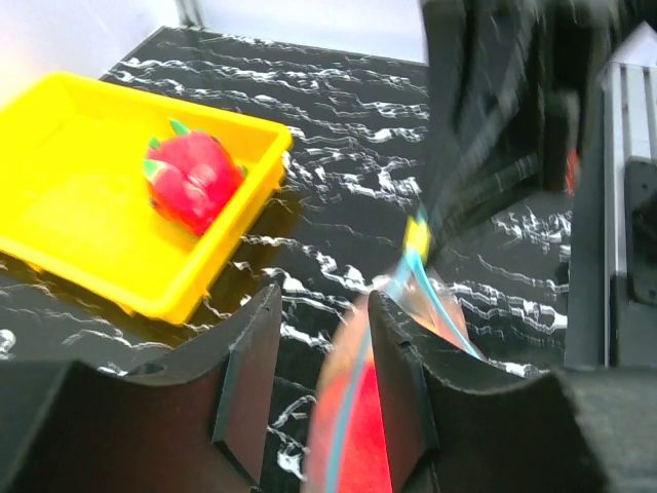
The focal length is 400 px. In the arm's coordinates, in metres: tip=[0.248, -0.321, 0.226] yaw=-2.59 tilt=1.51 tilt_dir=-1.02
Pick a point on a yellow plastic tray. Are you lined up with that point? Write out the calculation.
Yellow plastic tray: at (78, 220)
Going straight down, the gripper lands at: (342, 433)
Gap right in the image ≈ -0.302 m
Gap up in the image ≈ 0.228 m
Image right, in the arm's axes = (cos(yaw), sin(yaw)) = (cos(-2.59), sin(-2.59)) = (-0.852, -0.524)
Image up, in the arm's axes = (-sin(yaw), cos(yaw)) = (0.524, -0.852)
Move = gap right × image right + gap up × image up = -0.302 × (-0.852, -0.524) + 0.228 × (0.524, -0.852) = (0.377, -0.036) m
New position = tip + move = (0.248, -0.321) + (0.377, -0.036) = (0.625, -0.357) m
Distance to move = √(0.377² + (-0.036)²) = 0.379 m
Lined up (within 0.02 m)? 0.379 ≥ 0.02, so no
